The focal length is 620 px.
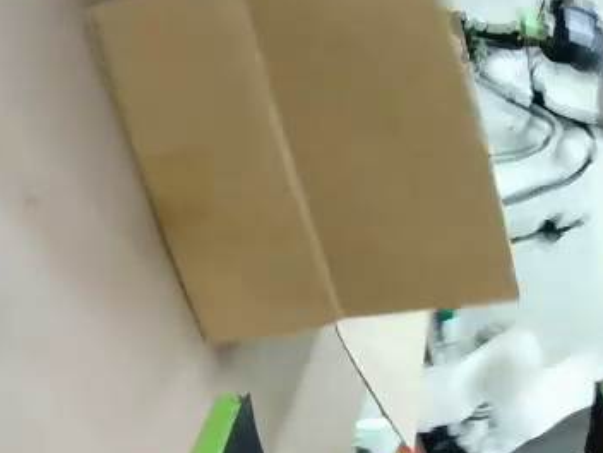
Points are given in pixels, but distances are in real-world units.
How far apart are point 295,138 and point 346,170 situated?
0.117 feet

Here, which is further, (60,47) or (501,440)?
(501,440)

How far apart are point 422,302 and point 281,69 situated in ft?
0.536

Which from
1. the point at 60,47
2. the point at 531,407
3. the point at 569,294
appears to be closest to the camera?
the point at 60,47

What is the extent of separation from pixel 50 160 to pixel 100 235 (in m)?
0.054

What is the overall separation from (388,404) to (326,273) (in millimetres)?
116

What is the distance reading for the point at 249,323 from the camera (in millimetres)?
410

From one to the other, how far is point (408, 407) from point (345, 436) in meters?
0.256

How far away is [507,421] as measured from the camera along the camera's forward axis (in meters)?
0.948

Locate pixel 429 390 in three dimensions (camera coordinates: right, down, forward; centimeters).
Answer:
(21.7, 28.6, 104.2)

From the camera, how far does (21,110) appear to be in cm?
30.0

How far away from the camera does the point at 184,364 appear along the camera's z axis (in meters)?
0.404

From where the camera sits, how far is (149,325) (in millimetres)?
377

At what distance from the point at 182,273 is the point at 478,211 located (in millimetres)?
196

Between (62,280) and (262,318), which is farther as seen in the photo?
(262,318)

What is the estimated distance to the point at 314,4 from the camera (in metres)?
0.332

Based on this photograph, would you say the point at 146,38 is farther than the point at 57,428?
Yes

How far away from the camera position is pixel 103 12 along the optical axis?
0.369 metres

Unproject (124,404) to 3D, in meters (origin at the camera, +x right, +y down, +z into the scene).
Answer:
(-0.101, 0.099, 0.333)

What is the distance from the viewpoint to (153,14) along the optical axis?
360 mm

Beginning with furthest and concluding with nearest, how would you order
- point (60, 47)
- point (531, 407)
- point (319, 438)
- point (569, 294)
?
point (569, 294) → point (531, 407) → point (319, 438) → point (60, 47)

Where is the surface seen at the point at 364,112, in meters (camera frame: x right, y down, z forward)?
(0.035, -0.064, 0.344)

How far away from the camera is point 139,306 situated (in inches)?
14.61
